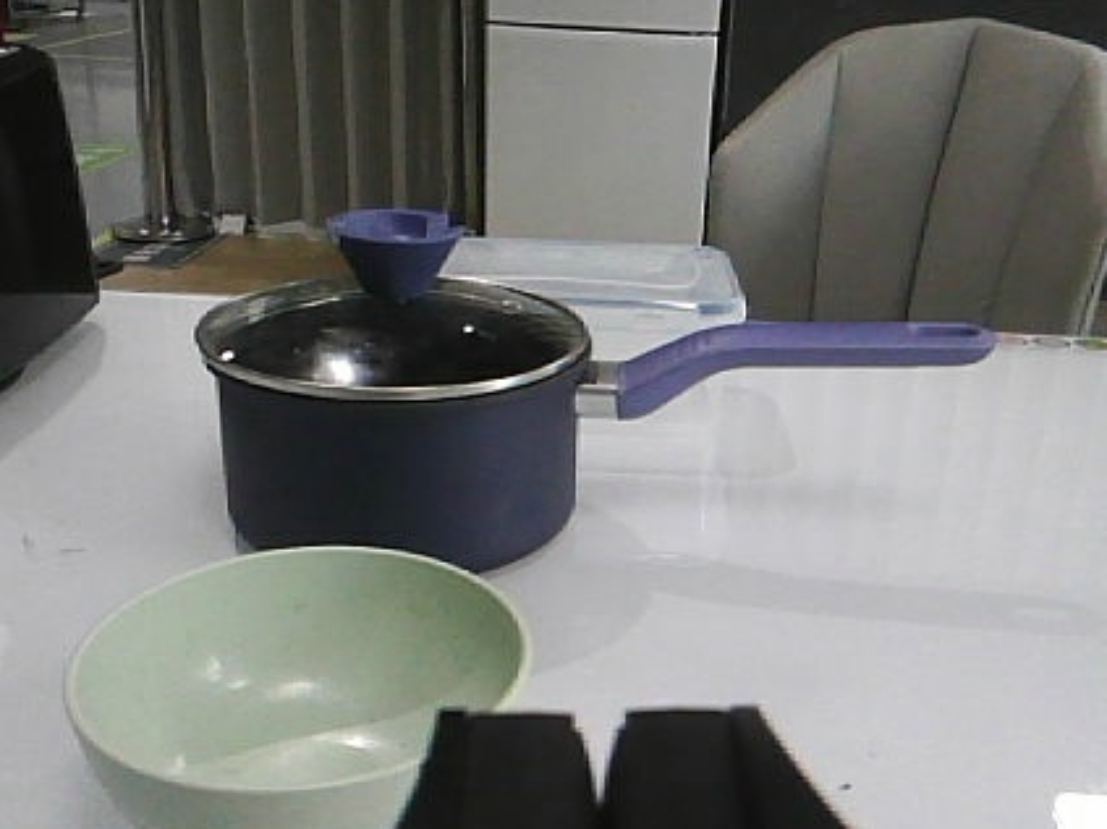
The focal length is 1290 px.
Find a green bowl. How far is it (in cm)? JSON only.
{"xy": [255, 704], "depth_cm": 46.5}
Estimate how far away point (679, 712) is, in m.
0.114
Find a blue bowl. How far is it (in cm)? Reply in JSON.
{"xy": [393, 252], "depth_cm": 55.4}
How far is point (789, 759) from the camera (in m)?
0.105
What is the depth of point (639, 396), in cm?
59.4
